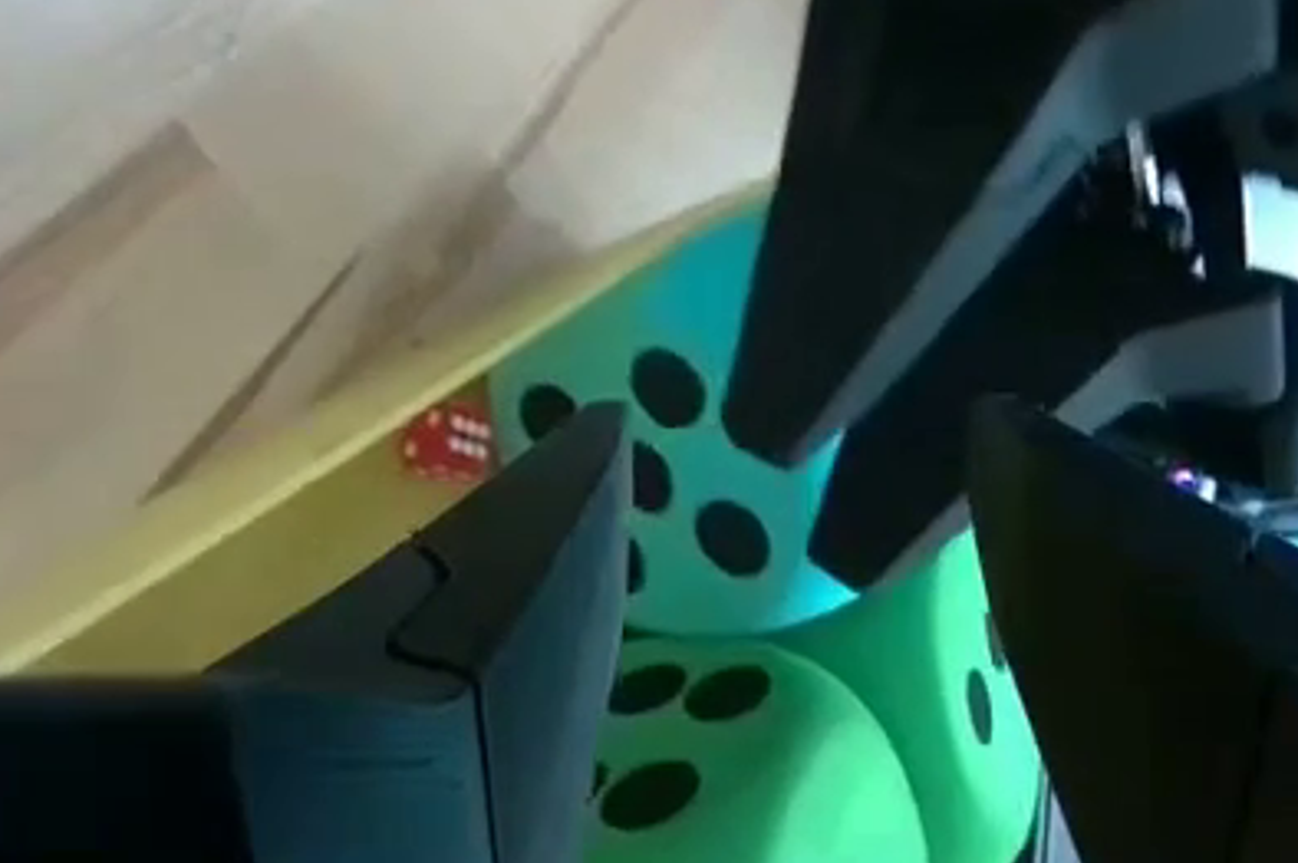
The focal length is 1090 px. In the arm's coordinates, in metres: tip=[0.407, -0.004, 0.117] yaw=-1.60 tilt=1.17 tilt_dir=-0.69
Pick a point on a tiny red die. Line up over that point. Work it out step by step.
Tiny red die: pixel (446, 443)
Where the gripper would land: (141, 595)
Offset right in the image ≈ 0.054 m
Offset up in the image ≈ 0.039 m
Image right, in the arm's axes = (cos(yaw), sin(yaw)) = (cos(-1.60), sin(-1.60)) = (-0.029, -1.000)
Image up, in the arm's axes = (-sin(yaw), cos(yaw)) = (1.000, -0.029)
Move = offset right × image right + offset up × image up = 0.054 × (-0.029, -1.000) + 0.039 × (1.000, -0.029) = (0.037, -0.055) m
New position = tip + move = (0.407, -0.004) + (0.037, -0.055) = (0.444, -0.059) m
Distance to move = √(0.037² + (-0.055)²) = 0.066 m
Already lined up (within 0.02 m)? 0.066 ≥ 0.02, so no
